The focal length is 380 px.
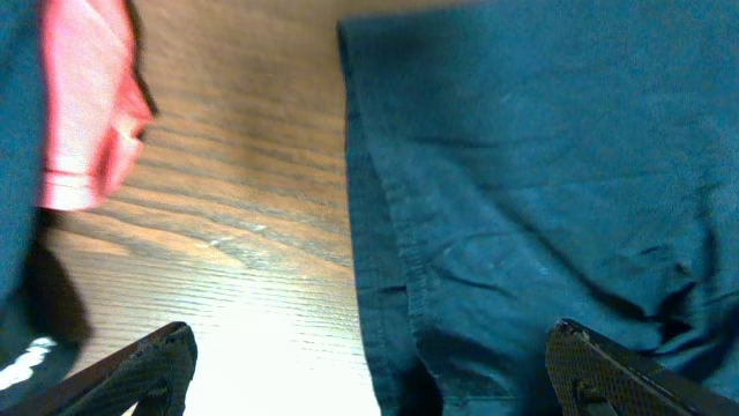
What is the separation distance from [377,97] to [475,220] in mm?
97

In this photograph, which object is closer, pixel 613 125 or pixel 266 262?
pixel 266 262

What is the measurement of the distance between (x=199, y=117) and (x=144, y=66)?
0.123 ft

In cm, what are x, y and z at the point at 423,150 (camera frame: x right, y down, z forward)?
(3.1, -3.6, 23.0)

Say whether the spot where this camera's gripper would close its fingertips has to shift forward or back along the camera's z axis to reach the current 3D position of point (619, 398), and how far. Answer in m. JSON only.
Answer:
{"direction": "back", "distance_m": 0.026}

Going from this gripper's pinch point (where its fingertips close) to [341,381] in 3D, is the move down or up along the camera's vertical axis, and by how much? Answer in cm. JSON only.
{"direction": "down", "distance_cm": 7.1}

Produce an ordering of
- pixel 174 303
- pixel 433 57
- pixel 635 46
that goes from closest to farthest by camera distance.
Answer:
pixel 174 303 < pixel 433 57 < pixel 635 46

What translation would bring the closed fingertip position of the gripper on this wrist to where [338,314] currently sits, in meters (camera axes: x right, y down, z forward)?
(-0.019, 0.030, 0.129)

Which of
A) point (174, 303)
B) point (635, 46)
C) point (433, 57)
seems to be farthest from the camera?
point (635, 46)

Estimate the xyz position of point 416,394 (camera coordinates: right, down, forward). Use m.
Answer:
(0.028, 0.117, 0.236)

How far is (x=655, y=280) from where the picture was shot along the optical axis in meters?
0.263

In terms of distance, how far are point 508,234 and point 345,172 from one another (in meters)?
0.112

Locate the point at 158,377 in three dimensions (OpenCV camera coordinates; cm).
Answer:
(-4.6, 3.6, 7.9)

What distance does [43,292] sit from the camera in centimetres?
19.3

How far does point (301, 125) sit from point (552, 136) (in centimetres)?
16.2

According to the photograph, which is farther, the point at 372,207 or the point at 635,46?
the point at 635,46

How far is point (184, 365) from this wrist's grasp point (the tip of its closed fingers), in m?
0.045

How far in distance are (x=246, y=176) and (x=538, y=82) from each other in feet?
0.628

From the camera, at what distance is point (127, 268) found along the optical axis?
201mm

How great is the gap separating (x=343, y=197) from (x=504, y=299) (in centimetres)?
12.3

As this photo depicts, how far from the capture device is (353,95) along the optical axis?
0.723ft

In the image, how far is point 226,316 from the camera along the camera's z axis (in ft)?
0.695

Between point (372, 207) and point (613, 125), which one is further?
point (613, 125)

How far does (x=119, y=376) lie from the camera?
67mm

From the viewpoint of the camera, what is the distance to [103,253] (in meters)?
0.198

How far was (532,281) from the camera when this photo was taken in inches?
9.66

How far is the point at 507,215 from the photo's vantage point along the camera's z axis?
24.2 centimetres
